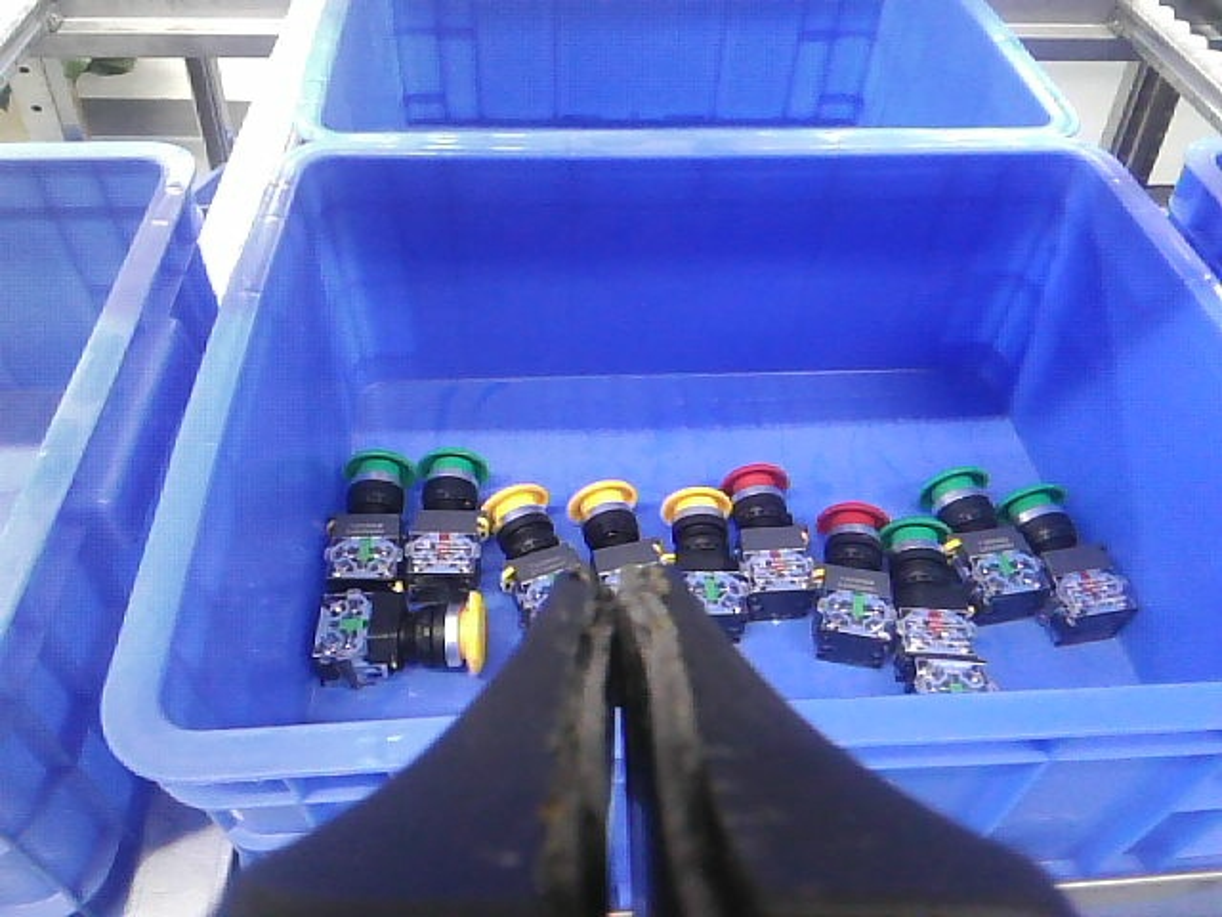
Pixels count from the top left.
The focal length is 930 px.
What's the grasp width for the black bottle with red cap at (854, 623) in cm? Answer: around 3.4 cm
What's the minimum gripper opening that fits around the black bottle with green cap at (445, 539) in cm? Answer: around 3.7 cm
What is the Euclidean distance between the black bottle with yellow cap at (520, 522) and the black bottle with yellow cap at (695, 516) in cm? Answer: around 9.0 cm
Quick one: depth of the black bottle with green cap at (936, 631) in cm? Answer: around 43.9 cm
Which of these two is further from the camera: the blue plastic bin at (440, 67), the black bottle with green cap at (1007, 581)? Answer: the blue plastic bin
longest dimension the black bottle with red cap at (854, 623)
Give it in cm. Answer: around 8.2 cm
